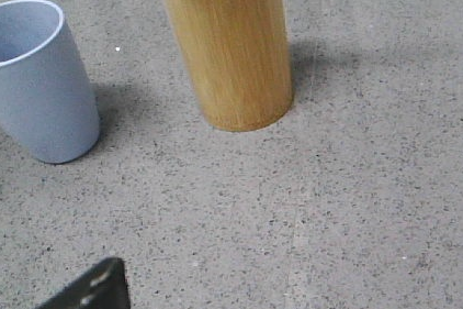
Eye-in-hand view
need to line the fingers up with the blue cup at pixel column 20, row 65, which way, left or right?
My answer: left.

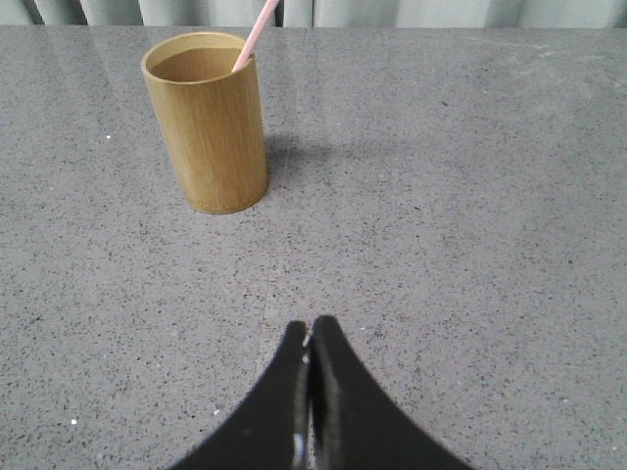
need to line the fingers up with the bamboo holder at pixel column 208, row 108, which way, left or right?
My answer: left.

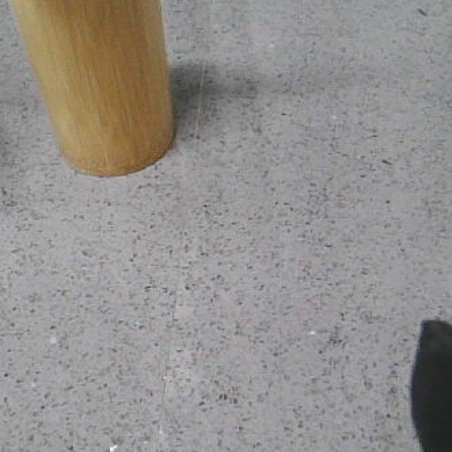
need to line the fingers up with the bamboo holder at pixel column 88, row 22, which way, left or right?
My answer: left.

